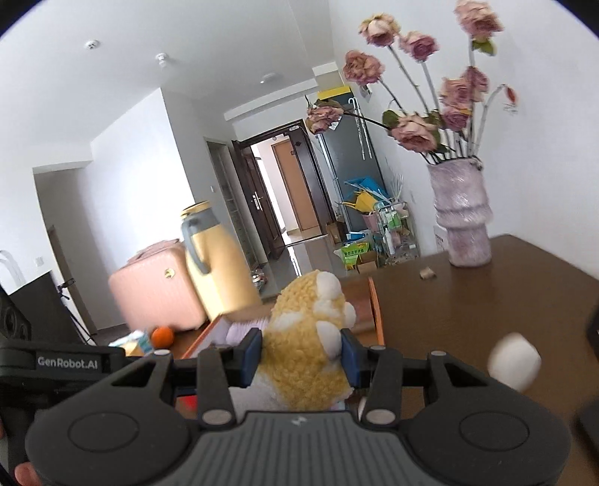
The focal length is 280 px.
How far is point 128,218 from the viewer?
2927 millimetres

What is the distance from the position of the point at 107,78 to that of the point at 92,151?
1.416m

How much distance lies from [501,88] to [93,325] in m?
5.160

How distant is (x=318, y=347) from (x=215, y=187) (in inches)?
140.74

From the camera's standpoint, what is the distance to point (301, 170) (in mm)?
4693

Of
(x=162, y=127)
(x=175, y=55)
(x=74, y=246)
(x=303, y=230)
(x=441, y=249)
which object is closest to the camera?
(x=441, y=249)

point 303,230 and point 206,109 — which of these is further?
point 303,230

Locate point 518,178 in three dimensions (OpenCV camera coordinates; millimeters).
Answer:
(549, -227, 514)

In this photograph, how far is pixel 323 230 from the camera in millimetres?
4889

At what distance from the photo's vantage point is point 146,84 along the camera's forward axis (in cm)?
217.0

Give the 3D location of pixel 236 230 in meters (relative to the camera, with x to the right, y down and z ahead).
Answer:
(-0.892, -0.529, 3.813)

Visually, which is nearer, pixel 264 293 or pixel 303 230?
pixel 264 293

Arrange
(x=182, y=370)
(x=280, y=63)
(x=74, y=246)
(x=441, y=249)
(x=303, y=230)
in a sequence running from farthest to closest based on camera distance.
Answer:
(x=303, y=230) → (x=74, y=246) → (x=280, y=63) → (x=441, y=249) → (x=182, y=370)

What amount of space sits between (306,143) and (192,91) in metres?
2.205

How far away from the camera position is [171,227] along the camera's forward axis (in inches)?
113.96

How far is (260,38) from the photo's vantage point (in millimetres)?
2132

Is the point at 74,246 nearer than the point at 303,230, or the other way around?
the point at 74,246

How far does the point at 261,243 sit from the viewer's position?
426.6cm

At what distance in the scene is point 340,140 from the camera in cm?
284.5

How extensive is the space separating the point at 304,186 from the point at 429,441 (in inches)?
202.47

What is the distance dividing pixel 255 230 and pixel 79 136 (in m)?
2.989

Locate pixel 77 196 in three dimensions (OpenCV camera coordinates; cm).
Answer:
(-316.5, -101.7, 292.2)

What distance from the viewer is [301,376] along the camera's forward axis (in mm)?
121
